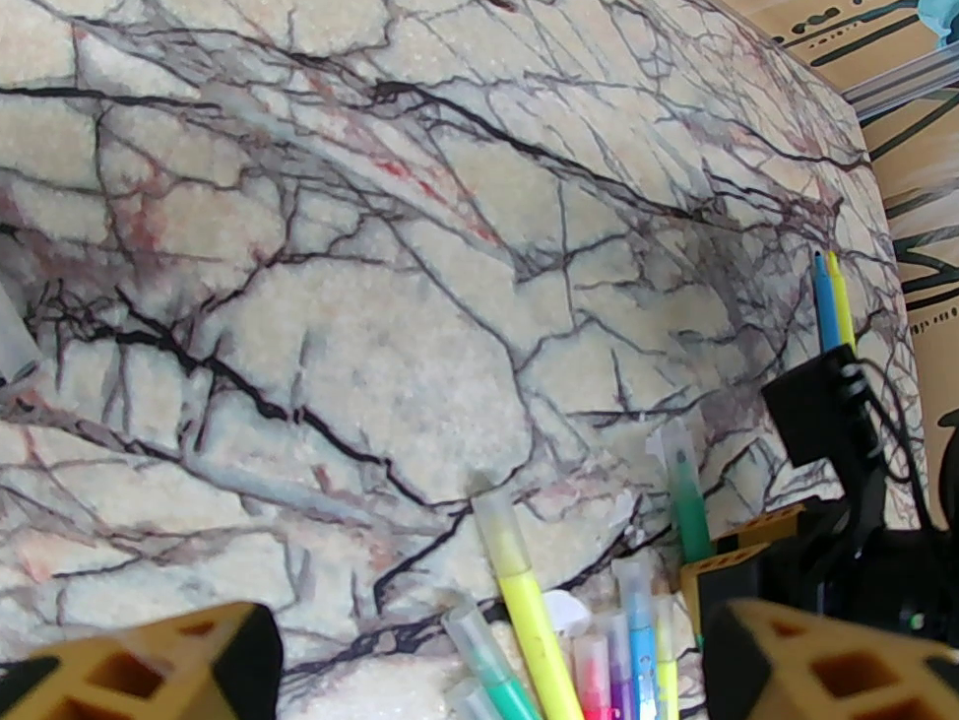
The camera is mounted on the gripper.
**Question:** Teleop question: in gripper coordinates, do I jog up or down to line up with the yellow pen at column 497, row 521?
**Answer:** down

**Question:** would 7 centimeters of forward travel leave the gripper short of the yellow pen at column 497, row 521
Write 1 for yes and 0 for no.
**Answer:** 1

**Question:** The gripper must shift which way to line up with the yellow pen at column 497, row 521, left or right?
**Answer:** right

